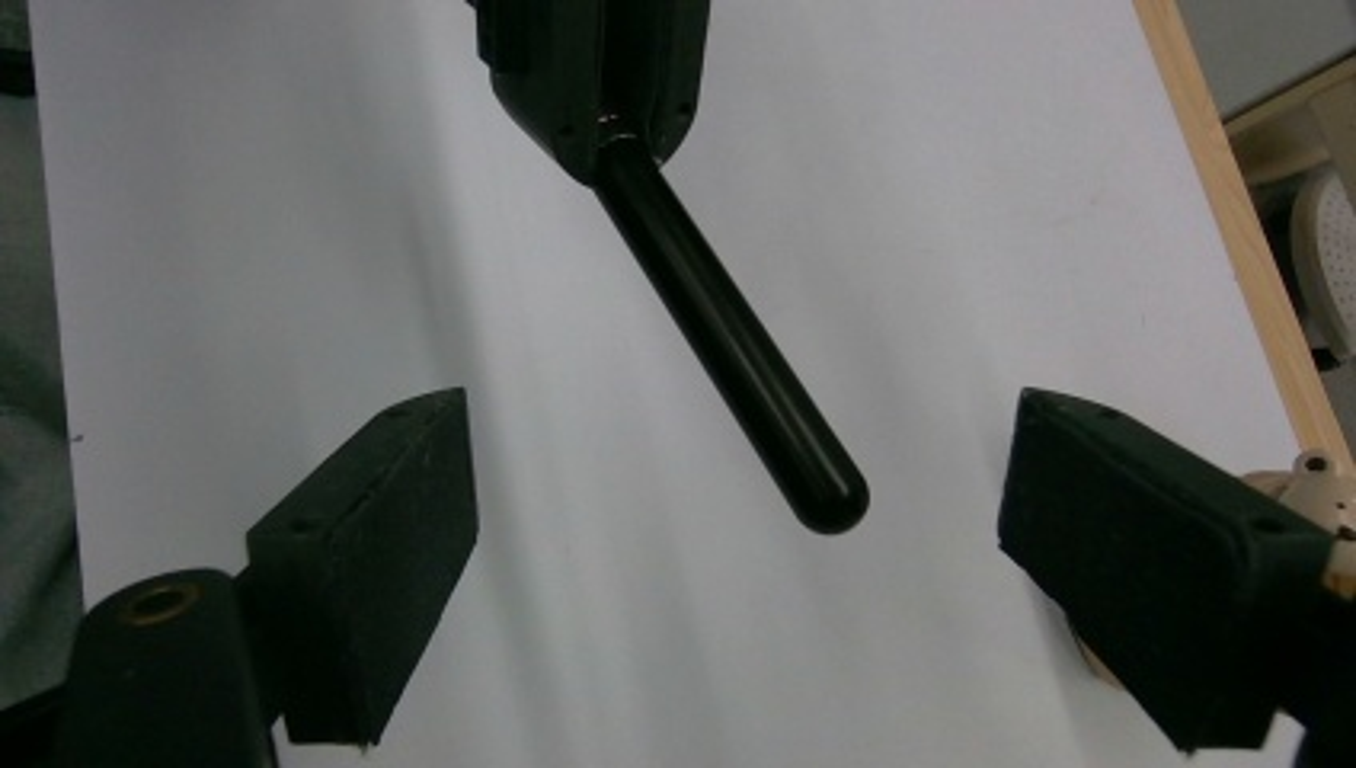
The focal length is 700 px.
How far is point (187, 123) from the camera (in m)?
0.19
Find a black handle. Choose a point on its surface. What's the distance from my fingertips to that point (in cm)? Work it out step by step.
Where the fingertips would meet: at (731, 423), depth ≈ 11.2 cm
Black handle: at (807, 459), depth ≈ 10.5 cm
Forward = object depth - fingertip depth = 10.5 - 11.2 = -0.7 cm
Right of the fingertips ≈ 1.1 cm
Down from the fingertips ≈ 0.5 cm
Distance = √(forward² + right² + down²) = √((-0.7)² + 1.1² + 0.5²) = 1.4 cm
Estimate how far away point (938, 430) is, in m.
0.27
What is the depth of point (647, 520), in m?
0.21
